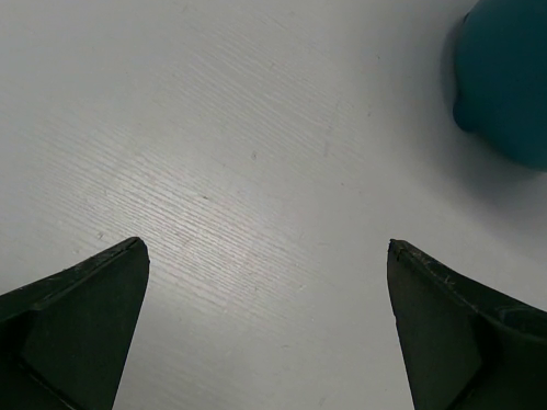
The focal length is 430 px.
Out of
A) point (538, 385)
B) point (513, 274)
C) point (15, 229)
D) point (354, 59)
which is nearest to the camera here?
point (538, 385)

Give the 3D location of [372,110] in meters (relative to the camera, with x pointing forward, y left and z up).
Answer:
(0.383, -0.088, 0.085)

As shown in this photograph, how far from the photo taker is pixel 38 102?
0.919 feet

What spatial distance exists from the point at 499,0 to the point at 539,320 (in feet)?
1.240

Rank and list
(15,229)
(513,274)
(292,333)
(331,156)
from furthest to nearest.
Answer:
1. (513,274)
2. (331,156)
3. (292,333)
4. (15,229)

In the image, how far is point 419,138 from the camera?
0.398m

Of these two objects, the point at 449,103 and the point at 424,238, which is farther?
the point at 449,103

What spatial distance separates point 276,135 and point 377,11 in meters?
0.174

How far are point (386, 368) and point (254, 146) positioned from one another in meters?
0.205

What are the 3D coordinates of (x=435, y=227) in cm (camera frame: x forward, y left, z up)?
(38.7, -14.7, -2.0)

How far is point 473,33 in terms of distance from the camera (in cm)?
39.0

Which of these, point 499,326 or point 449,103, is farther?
point 449,103

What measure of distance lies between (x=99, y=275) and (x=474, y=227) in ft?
1.237

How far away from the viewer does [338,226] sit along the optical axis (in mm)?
348

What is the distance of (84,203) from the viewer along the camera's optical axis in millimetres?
280

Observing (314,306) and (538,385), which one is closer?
(538,385)

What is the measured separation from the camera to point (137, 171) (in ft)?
0.972

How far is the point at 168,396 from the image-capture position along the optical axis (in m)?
0.278

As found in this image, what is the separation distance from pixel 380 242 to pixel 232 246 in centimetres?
13.0

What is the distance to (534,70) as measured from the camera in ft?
1.086

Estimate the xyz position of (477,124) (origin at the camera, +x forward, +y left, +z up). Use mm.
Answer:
(401, -193, 76)

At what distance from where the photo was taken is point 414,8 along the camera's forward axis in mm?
427

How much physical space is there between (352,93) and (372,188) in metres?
0.086
